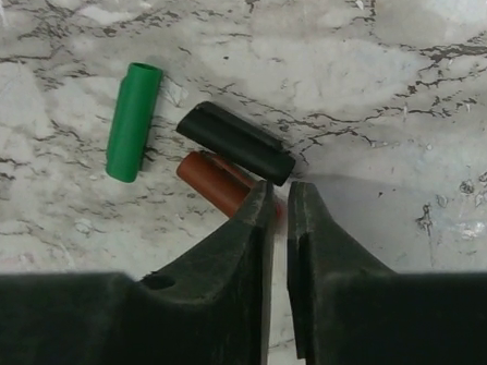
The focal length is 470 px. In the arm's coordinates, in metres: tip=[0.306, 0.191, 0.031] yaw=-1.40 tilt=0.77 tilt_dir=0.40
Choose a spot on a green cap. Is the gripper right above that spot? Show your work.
Green cap: pixel (141, 83)
Going straight down, the gripper lands at: (291, 184)
Gap right in the picture ≈ -0.053 m
Gap up in the picture ≈ 0.034 m
Picture right, in the arm's axes = (cos(yaw), sin(yaw)) = (cos(-1.40), sin(-1.40)) = (0.170, -0.985)
Picture up, in the arm's axes = (-sin(yaw), cos(yaw)) = (0.985, 0.170)
Move = gap right × picture right + gap up × picture up = -0.053 × (0.170, -0.985) + 0.034 × (0.985, 0.170) = (0.024, 0.058) m
Target = tip + move = (0.306, 0.191) + (0.024, 0.058) = (0.330, 0.249) m
Length of the move = √(0.024² + 0.058²) = 0.063 m
Lined up (within 0.02 m)? 0.063 ≥ 0.02, so no
